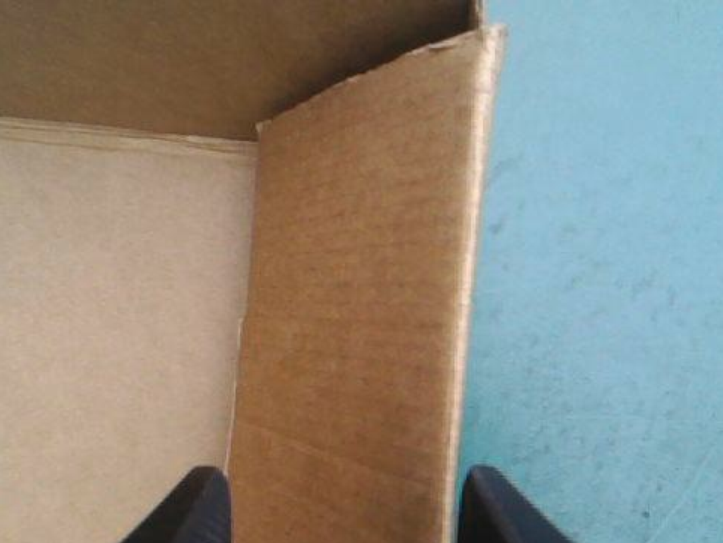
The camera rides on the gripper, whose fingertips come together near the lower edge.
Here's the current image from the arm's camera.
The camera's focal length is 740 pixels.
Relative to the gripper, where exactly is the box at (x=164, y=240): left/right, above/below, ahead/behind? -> Left by 6.0 centimetres, up by 0.9 centimetres, forward by 15.0 centimetres.
